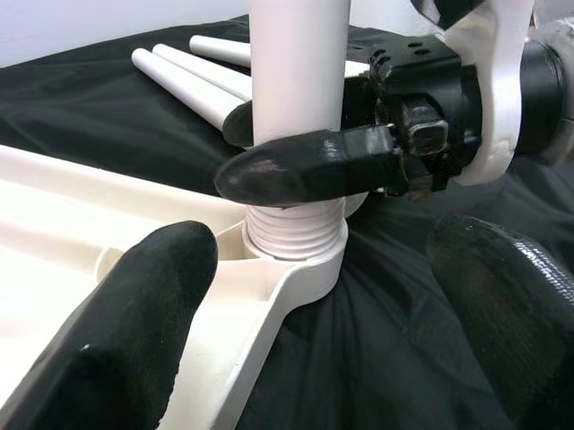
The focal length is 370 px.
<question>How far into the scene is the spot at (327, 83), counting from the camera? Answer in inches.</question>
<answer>5.2 inches or so.</answer>
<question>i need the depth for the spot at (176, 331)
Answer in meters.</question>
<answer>0.073 meters or so.</answer>
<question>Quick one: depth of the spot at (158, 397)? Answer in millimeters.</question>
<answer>67 millimeters.</answer>
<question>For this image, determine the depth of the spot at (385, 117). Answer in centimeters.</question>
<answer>The spot at (385, 117) sits about 14.0 centimeters away.</answer>
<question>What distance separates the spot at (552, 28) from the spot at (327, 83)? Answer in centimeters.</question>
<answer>I'd say 8.5 centimeters.</answer>
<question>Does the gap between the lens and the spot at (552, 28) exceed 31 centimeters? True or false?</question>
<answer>False.</answer>
